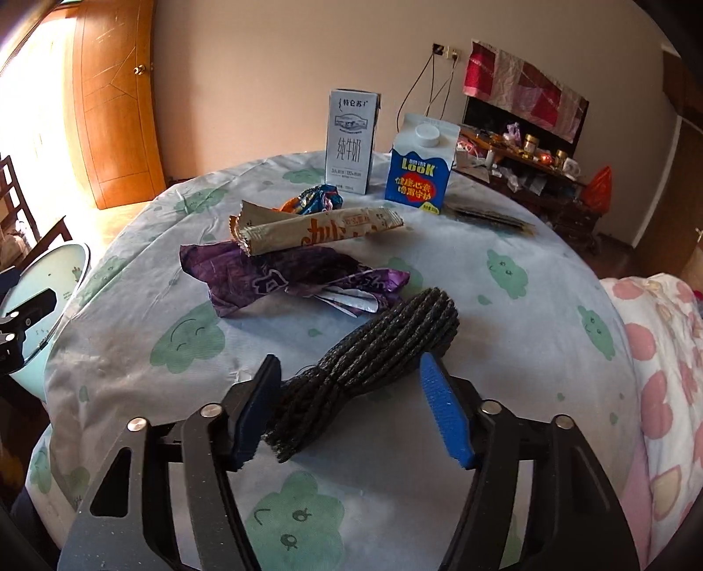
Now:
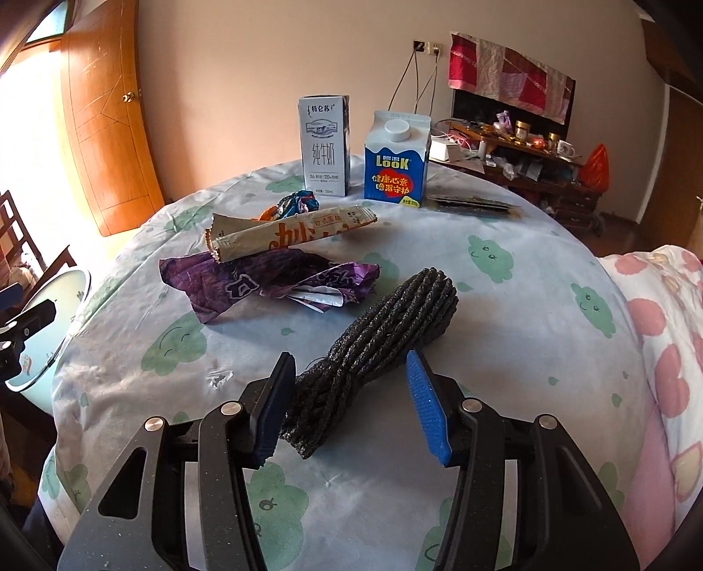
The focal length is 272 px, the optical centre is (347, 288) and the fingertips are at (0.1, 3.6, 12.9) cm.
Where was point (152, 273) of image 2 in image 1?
[161, 256]
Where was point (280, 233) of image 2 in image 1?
[312, 229]
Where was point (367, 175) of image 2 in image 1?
[391, 177]
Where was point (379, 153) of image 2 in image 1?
[406, 156]
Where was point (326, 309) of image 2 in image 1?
[358, 314]
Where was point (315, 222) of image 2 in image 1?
[345, 221]
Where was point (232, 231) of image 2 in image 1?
[262, 222]
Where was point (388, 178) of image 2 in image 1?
[411, 181]
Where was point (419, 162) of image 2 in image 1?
[445, 170]
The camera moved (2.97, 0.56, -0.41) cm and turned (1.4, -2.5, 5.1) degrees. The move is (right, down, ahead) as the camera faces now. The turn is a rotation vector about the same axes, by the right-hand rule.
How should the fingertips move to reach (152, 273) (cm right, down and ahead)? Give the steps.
In image 1: (161, 256)
Lens distortion: too large to triangulate
Estimated depth: about 22.5 cm
Right of the camera: about -20.0 cm
Down from the camera: about -1.5 cm
From the fingertips = (right, down, depth) - fingertips = (-20.0, -1.5, 22.5) - (0.1, 3.6, 12.9) = (-20.1, -5.1, 9.6) cm
Between the fingers? no
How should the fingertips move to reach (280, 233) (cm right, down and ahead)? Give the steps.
In image 1: (312, 229)
Lens distortion: small
Corrected for the turn = (312, 229) rotated by (-1.4, 2.5, -5.1) degrees = (319, 239)
Disparity in x = 319 - 280 = 39 px
Pixels from centre = 319 - 347 = -28 px
Depth = (focal length * move right - pixels from centre * move ahead) / disparity = (272 * 2.97 - (-28) * (-0.41)) / 39 = (807.84 - 11.48) / 39 = 796.36 / 39 = 20.4 cm
Right of the camera: about -5.2 cm
Down from the camera: about -4.3 cm
From the fingertips = (right, down, depth) - fingertips = (-5.2, -4.3, 20.4) - (0.1, 3.6, 12.9) = (-5.3, -7.9, 7.5) cm
Between the fingers? no
